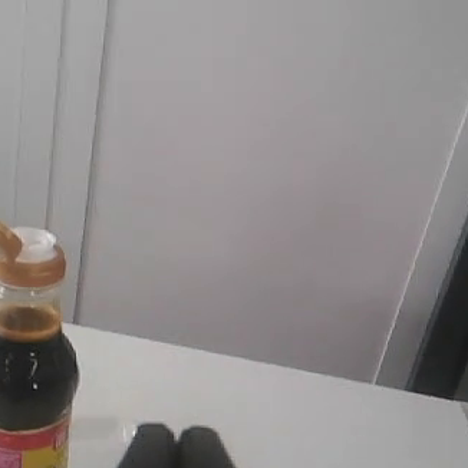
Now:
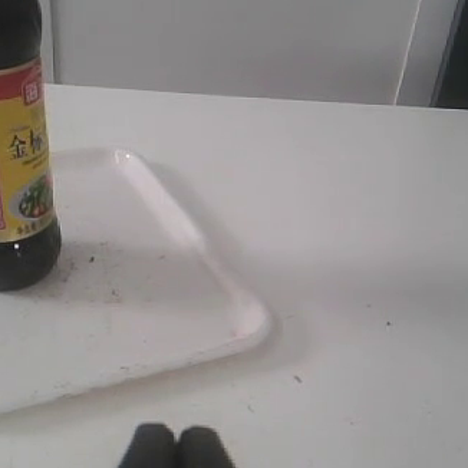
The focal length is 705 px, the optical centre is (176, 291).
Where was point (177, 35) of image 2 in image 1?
[193, 257]
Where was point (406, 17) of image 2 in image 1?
[400, 270]
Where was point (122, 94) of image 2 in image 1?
[136, 345]
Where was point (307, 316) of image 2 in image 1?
out of view
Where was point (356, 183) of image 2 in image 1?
out of view
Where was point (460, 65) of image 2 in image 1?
[446, 318]
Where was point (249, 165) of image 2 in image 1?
[241, 445]
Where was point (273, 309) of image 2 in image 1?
out of view
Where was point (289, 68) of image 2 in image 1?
[291, 297]
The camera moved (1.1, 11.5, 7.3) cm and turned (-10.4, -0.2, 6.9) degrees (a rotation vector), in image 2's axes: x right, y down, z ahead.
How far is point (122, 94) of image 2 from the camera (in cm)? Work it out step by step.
In image 1: (136, 345)
Lens distortion: small
Corrected for the turn = (136, 345) rotated by (10.4, 0.2, -6.9) degrees = (137, 221)
Shift in y = 221 - 94 = 127 px
Pixels from centre = 221 - 291 = -70 px
Depth = (focal length * move down - pixels from centre * move ahead) / shift = (705 * 11.5 - (-70) * 7.3) / 127 = (8107.5 - (-511)) / 127 = 8618.5 / 127 = 67.9 cm
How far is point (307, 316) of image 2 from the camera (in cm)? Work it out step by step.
In image 1: out of view, so can't triangulate
Depth ~ 41.5 cm
